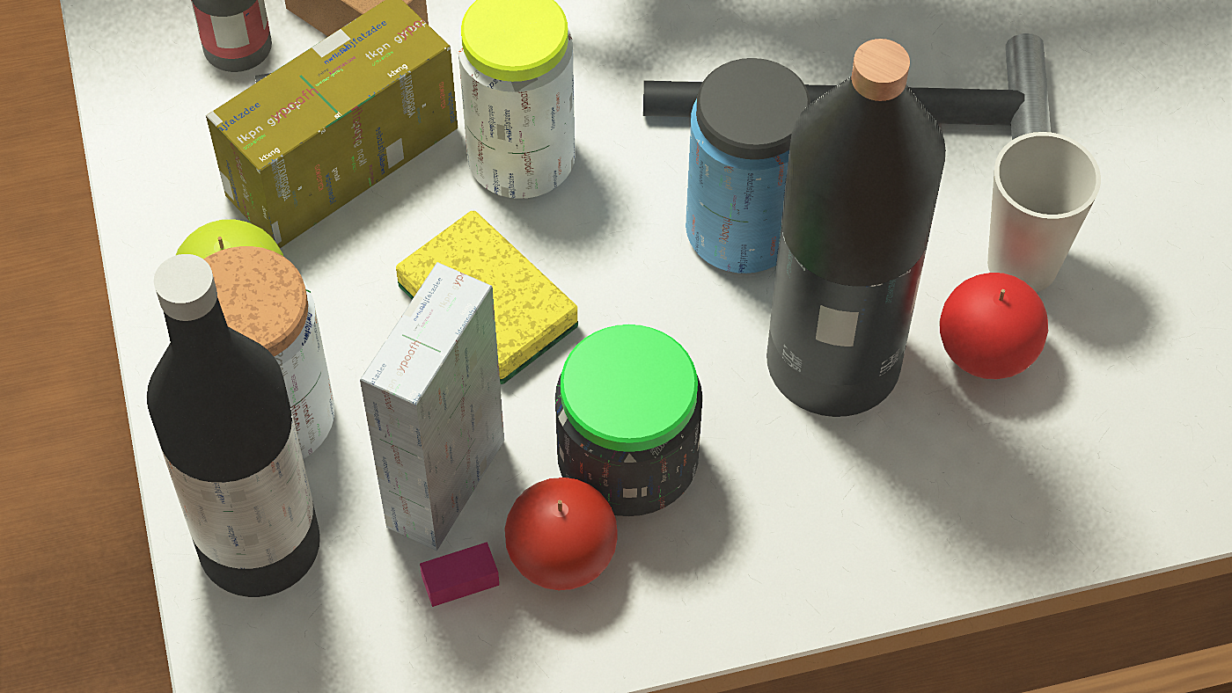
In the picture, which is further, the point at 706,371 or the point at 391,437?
the point at 706,371

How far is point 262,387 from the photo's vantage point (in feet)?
4.157

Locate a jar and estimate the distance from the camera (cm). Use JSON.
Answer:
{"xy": [741, 162], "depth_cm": 144.2}

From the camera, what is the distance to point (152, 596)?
216.1 centimetres

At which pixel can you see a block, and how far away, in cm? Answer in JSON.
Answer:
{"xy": [459, 574], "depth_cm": 141.3}

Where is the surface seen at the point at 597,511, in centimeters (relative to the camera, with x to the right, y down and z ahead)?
(-1.1, 9.9, 139.3)

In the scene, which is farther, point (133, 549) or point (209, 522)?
point (133, 549)

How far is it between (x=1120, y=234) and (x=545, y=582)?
1.549 ft

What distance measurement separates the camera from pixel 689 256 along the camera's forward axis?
1.557m

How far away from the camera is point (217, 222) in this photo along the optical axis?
149.5 centimetres

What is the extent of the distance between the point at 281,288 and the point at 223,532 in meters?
0.147

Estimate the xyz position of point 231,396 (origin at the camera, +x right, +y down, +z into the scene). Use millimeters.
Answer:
(-207, 27, 1251)

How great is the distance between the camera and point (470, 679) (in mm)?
1398

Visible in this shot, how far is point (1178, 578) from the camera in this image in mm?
1454

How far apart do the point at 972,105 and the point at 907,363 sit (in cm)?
20.1

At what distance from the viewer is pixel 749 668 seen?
4.608 ft

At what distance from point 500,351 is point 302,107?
20.4 centimetres

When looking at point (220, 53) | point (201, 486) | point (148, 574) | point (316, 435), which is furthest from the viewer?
point (148, 574)

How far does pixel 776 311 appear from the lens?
1446mm
